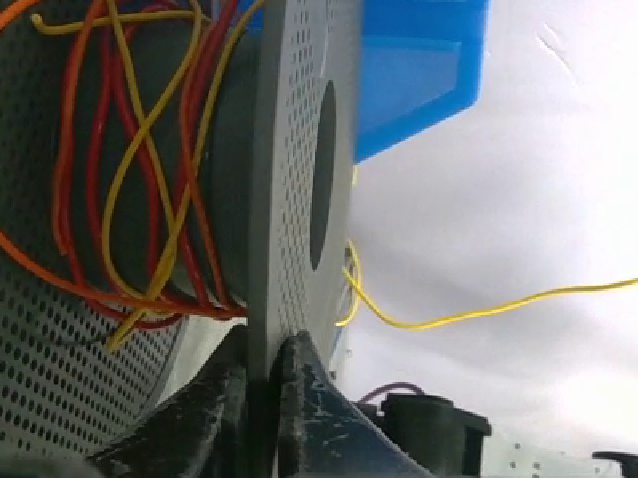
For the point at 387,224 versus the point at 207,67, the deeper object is the point at 387,224.
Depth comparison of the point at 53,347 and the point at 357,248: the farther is the point at 357,248.
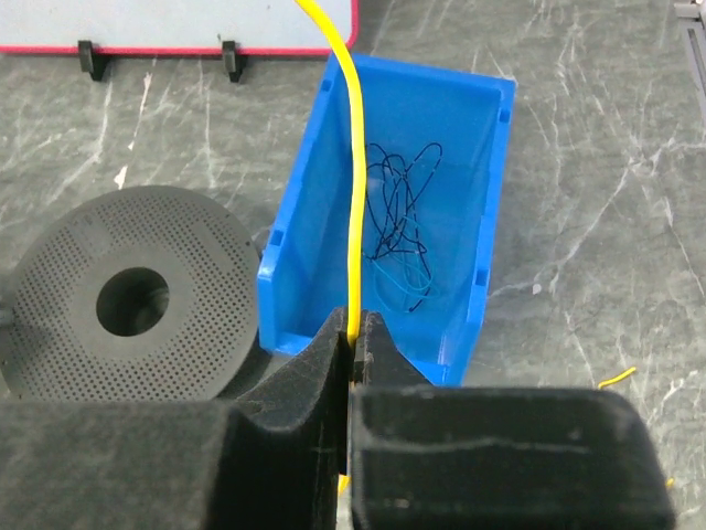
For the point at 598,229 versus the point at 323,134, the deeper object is the point at 598,229.
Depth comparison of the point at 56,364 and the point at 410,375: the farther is the point at 56,364.
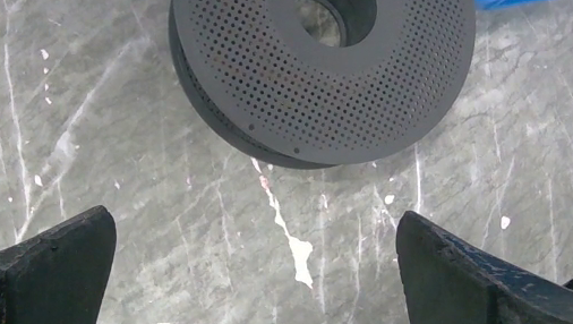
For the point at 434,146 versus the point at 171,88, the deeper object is the point at 434,146.
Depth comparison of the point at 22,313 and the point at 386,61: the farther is the point at 386,61.
